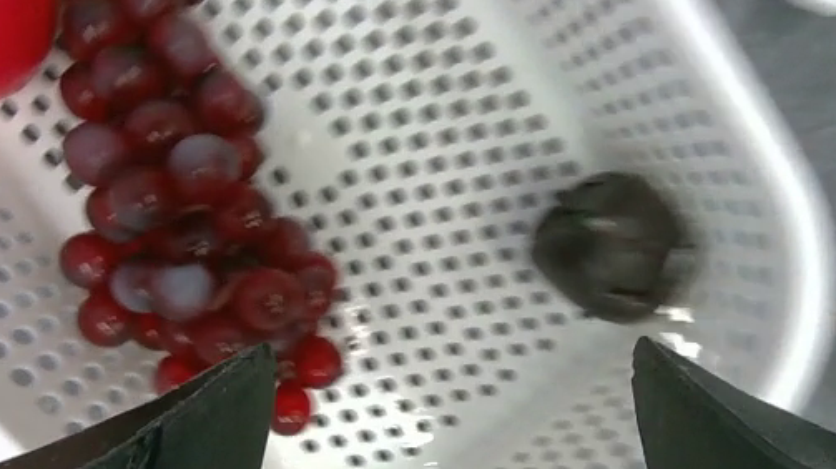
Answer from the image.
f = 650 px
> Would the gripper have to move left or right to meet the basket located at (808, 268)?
Going by the photo, right.
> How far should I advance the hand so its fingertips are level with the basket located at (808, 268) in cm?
5.1 centimeters or so.
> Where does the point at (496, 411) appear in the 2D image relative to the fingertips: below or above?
The point at (496, 411) appears below the fingertips in the 2D image.
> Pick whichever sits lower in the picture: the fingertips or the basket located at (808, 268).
The fingertips are lower in the picture.
